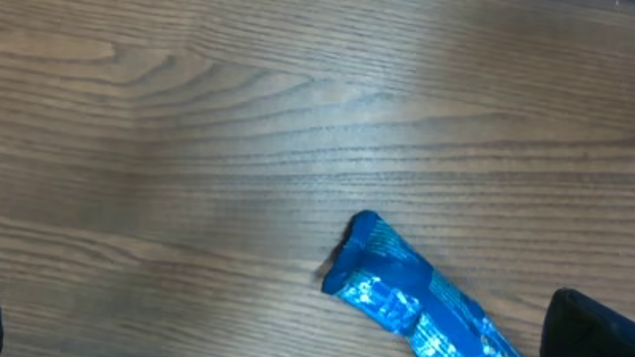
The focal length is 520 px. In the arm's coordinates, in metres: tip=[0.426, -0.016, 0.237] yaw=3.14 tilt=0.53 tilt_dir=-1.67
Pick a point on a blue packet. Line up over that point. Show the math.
Blue packet: pixel (381, 276)
Spot straight below the gripper: (243, 214)
Offset right in the picture ≈ 0.083 m
Offset up in the picture ≈ -0.034 m
Picture right, in the arm's axes = (cos(yaw), sin(yaw)) = (cos(3.14), sin(3.14)) = (-1.000, 0.002)
Picture up, in the arm's axes = (-sin(yaw), cos(yaw)) = (-0.002, -1.000)
Move = offset right * picture right + offset up * picture up = 0.083 * (-1.000, 0.002) + (-0.034) * (-0.002, -1.000) = (-0.083, 0.034) m
New position = tip + move = (0.426, -0.016) + (-0.083, 0.034) = (0.343, 0.018) m
Length of the move = sqrt((-0.083)^2 + 0.034^2) = 0.090 m
Already lined up (within 0.02 m)? 0.090 >= 0.02, so no
